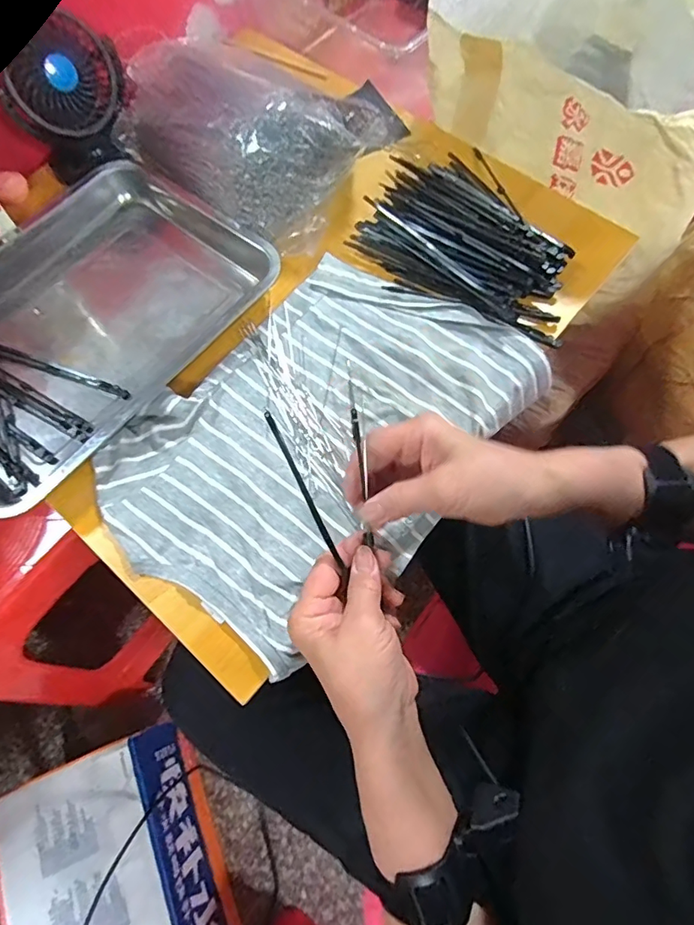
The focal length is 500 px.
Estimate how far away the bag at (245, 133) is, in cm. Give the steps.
Endpoints: (135, 56), (341, 182)
True size ~ 25.3 cm
Apparent size = sqrt((341 - 135)**2 + (182 - 56)**2) = 241 px
Distance from the camera = focal length * true size / apparent size = 500 * 25.3 / 241 = 52.5 cm
